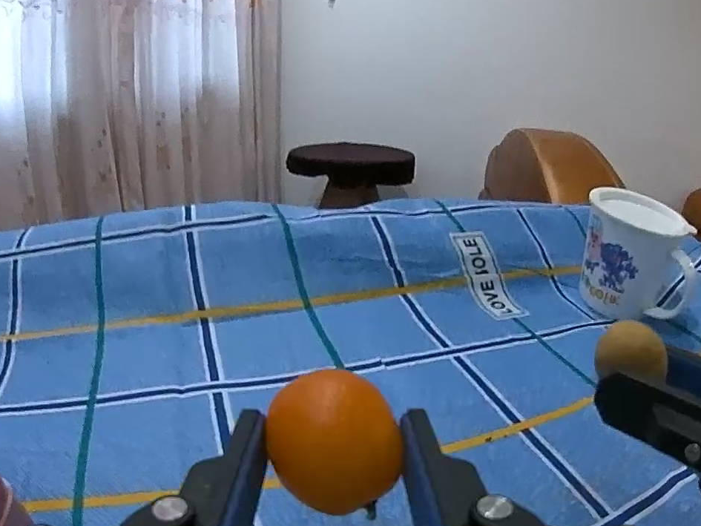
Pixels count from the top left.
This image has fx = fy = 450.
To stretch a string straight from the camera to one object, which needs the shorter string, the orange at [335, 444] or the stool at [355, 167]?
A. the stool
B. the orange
B
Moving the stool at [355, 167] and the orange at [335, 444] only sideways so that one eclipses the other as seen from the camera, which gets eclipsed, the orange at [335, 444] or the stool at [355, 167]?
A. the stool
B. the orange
A
